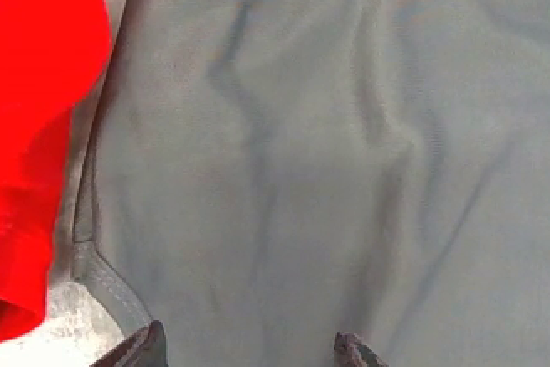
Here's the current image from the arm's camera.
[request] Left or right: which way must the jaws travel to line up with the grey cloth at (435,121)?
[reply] right
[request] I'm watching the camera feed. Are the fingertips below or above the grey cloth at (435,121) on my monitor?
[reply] below
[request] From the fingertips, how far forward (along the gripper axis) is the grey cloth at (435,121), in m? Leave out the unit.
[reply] 0.140
